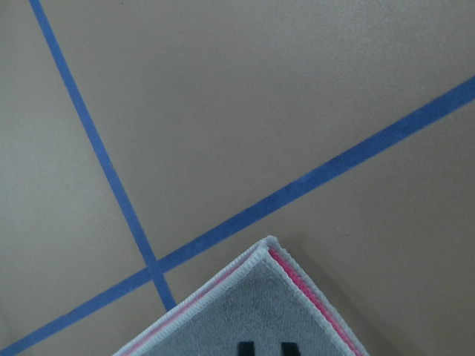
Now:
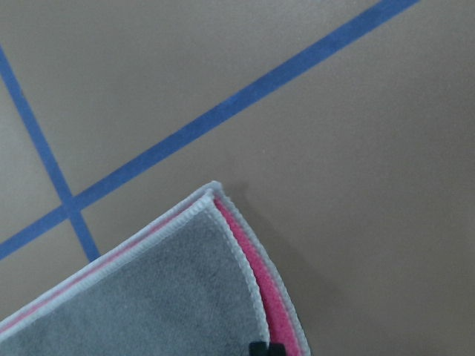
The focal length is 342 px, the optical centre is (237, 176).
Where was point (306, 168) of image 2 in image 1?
[381, 246]
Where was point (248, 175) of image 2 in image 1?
[323, 249]
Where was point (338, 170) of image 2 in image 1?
[414, 249]
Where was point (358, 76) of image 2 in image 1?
[432, 159]
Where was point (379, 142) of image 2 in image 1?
[456, 223]
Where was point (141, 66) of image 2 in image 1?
[219, 145]
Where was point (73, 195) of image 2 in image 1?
[157, 259]
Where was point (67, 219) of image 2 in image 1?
[151, 281]
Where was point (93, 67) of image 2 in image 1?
[176, 144]
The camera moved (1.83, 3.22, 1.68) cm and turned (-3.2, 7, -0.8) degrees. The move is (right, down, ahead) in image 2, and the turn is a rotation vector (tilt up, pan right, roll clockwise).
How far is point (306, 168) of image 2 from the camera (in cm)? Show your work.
Same point in image 1: (381, 246)
Lens distortion: small
Corrected for the turn = (381, 246) rotated by (3.2, -7, 0.8) degrees = (332, 225)
Parallax in y = 225 − 168 = 57 px
Pixels from centre = 225 − 176 = 49 px
Depth = (focal length × move down − pixels from centre × move ahead) / parallax = (342 × 3.22 − 49 × 1.68) / 57 = (1101.24 − 82.32) / 57 = 1018.92 / 57 = 17.9 cm
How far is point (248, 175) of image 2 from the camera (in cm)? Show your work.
Same point in image 1: (323, 249)
Lens distortion: small
Corrected for the turn = (323, 249) rotated by (3.2, -7, 0.8) degrees = (278, 229)
Parallax in y = 229 − 175 = 54 px
Pixels from centre = 229 − 176 = 53 px
Depth = (focal length × move down − pixels from centre × move ahead) / parallax = (342 × 3.22 − 53 × 1.68) / 54 = (1101.24 − 89.04) / 54 = 1012.2 / 54 = 18.7 cm
